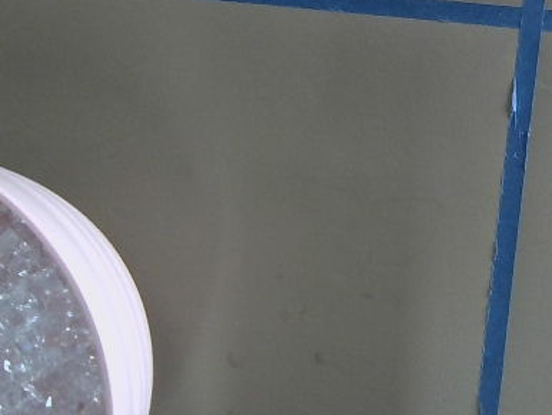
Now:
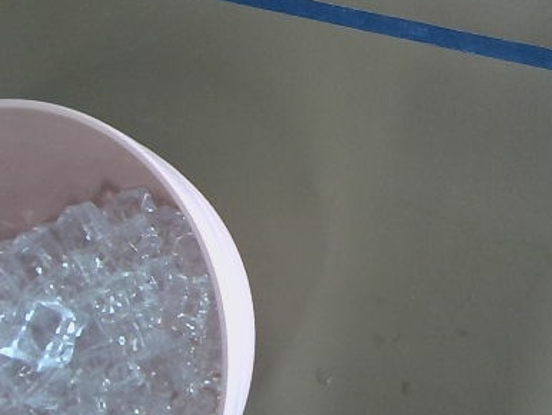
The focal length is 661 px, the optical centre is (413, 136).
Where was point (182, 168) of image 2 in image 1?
[53, 171]
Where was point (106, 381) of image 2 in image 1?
[0, 408]
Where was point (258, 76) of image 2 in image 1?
[118, 64]
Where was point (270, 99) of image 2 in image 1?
[135, 86]
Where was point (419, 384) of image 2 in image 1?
[332, 352]
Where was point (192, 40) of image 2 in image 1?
[40, 34]
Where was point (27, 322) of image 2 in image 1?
out of view
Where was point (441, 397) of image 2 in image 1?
[354, 361]
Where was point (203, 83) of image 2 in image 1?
[60, 79]
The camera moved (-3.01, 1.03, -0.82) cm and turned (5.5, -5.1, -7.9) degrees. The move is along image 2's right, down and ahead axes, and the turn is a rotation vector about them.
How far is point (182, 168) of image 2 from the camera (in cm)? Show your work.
Same point in image 1: (53, 171)
Lens distortion: small
Corrected for the turn = (53, 171) rotated by (-5.5, 5.1, 7.9) degrees = (118, 188)
Parallax in x = 118 - 182 = -64 px
Pixels from centre = 118 - 413 = -295 px
Depth = (focal length * move right - pixels from centre * move ahead) / parallax = (661 * (-3.01) - (-295) * (-0.82)) / (-64) = (-1989.61 - 241.9) / (-64) = -2231.51 / (-64) = 34.9 cm
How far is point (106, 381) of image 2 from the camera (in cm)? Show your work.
Same point in image 1: (0, 408)
Lens distortion: small
Corrected for the turn = (0, 408) rotated by (-5.5, 5.1, 7.9) degrees = (27, 413)
Parallax in x = 27 - 106 = -79 px
Pixels from centre = 27 - 413 = -386 px
Depth = (focal length * move right - pixels from centre * move ahead) / parallax = (661 * (-3.01) - (-386) * (-0.82)) / (-79) = (-1989.61 - 316.52) / (-79) = -2306.13 / (-79) = 29.2 cm
